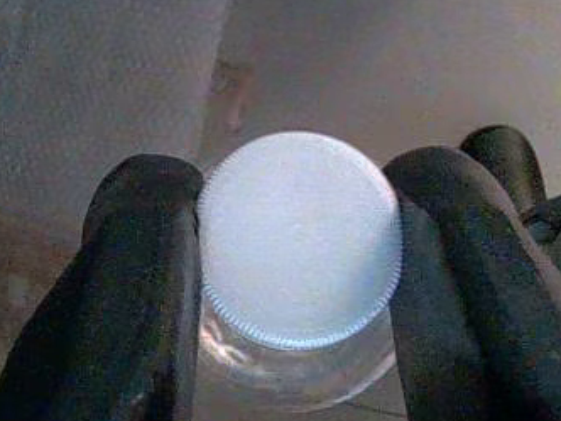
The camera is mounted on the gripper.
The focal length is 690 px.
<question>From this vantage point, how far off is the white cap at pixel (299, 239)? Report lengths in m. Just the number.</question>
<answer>0.089</answer>
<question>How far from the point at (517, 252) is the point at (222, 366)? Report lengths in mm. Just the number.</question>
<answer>57</answer>
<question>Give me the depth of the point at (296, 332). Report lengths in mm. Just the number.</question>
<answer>89</answer>
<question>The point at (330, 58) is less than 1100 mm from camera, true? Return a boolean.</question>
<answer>True</answer>
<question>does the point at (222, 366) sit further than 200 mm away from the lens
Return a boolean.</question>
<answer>False</answer>
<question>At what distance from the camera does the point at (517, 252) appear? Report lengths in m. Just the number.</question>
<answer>0.072</answer>
